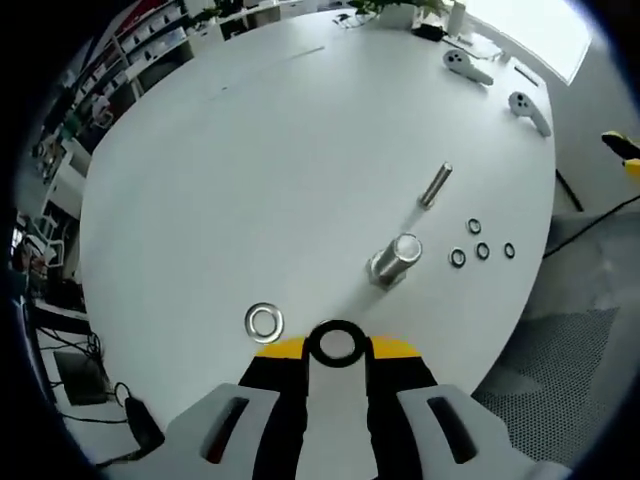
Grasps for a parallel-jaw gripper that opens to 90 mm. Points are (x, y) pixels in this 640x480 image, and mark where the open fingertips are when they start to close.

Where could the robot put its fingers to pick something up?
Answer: [[373, 240], [412, 283]]

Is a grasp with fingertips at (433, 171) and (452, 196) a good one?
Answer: Yes

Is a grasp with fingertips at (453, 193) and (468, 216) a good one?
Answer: No

